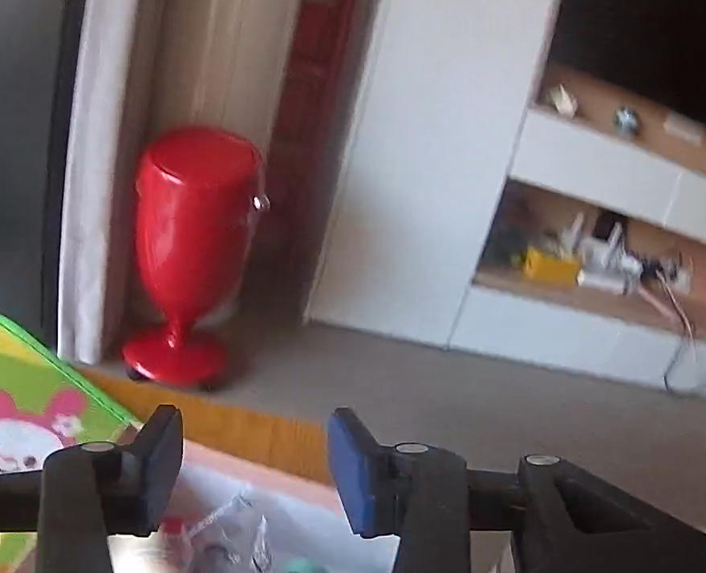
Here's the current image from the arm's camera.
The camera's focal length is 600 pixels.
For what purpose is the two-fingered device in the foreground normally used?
It is normally used for grasping and holding objects.

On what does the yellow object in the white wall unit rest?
On an open wooden shelf.

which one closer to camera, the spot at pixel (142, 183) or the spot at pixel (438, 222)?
the spot at pixel (142, 183)

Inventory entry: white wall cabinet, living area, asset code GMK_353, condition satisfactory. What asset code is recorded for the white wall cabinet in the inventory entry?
The recorded asset code is GMK_353.

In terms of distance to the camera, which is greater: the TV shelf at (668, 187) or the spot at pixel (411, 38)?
the TV shelf at (668, 187)

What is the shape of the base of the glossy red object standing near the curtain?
The base is round and disc-like.

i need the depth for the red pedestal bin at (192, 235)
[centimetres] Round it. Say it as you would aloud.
one hundred fourteen centimetres

